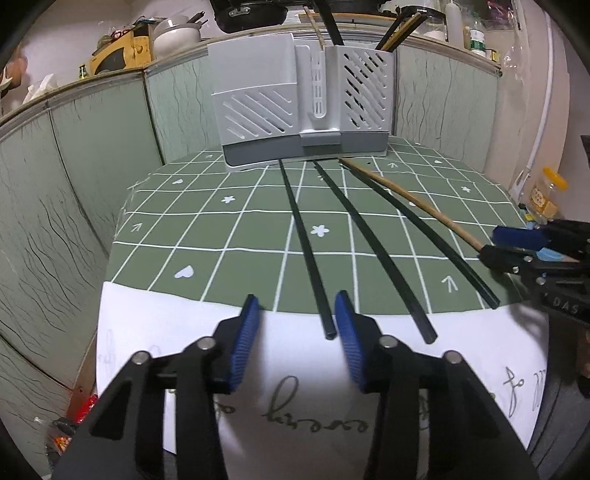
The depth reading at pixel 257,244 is 0.171 meters.
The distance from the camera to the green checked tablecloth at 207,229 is 0.190 meters.
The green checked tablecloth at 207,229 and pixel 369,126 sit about 0.250 meters from each other.
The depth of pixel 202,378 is 0.060 meters.
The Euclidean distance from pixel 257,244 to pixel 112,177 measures 0.715 meters.
